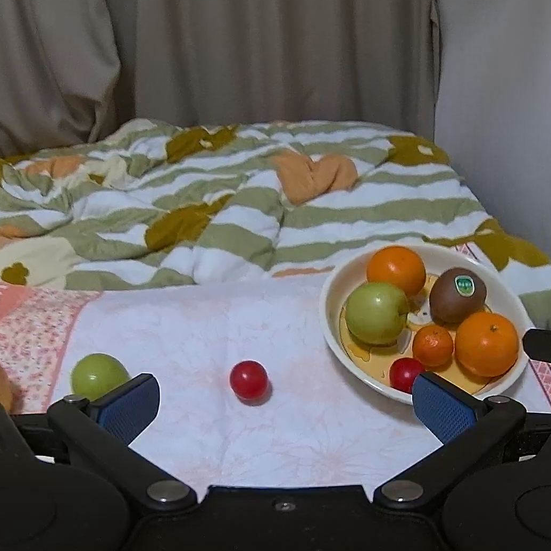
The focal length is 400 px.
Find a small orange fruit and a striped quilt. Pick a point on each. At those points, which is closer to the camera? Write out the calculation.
Small orange fruit: pixel (396, 265), depth ≈ 36.5 cm
Striped quilt: pixel (157, 205), depth ≈ 91.8 cm
Compare the depths: 36.5 < 91.8
Closer: small orange fruit
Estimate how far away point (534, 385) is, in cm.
30.7
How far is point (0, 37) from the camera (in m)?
0.886
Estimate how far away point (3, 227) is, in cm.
80.4
